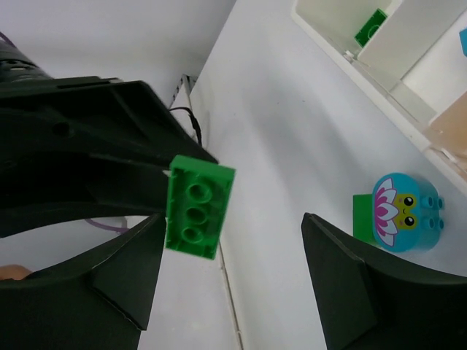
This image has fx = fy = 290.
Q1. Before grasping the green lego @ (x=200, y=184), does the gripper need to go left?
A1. Yes

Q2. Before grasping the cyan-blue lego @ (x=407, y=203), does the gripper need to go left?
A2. No

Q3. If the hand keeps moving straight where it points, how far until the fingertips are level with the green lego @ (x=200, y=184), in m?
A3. Approximately 0.012 m

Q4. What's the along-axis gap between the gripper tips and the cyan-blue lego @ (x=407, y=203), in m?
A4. Approximately 0.046 m

